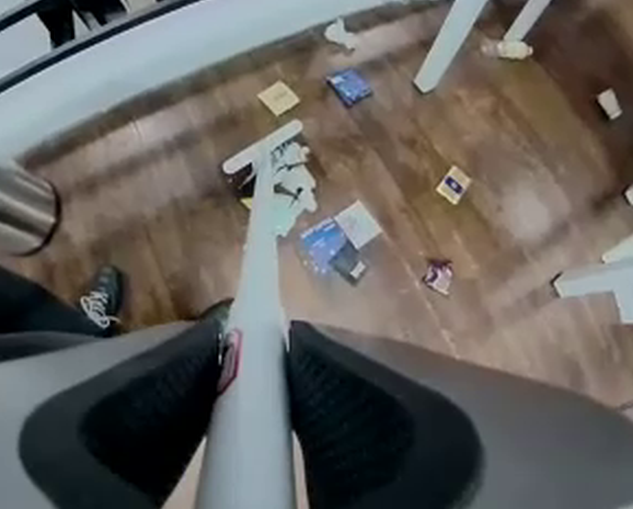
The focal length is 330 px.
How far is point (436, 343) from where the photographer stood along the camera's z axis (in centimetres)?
85.6

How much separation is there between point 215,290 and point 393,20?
108.7 centimetres

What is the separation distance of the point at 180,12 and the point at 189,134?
37.6 centimetres

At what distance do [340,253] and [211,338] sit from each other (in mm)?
762

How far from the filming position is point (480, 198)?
926 mm

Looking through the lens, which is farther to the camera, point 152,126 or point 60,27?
point 60,27

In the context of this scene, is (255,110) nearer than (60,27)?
Yes

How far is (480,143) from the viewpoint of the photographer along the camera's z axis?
3.133 ft

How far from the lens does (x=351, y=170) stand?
0.90 meters

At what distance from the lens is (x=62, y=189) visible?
0.79 m

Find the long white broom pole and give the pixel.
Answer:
(263, 242)

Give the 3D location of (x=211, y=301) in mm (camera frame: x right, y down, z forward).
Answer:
(-254, 123, 808)

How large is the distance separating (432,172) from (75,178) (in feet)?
3.44

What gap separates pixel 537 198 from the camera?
95.0 centimetres

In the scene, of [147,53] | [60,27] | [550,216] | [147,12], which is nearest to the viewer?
[147,12]

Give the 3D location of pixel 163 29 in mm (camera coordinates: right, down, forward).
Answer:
(-438, -634, 735)

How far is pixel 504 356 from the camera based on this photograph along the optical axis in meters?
0.87

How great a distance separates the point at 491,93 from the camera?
992 millimetres
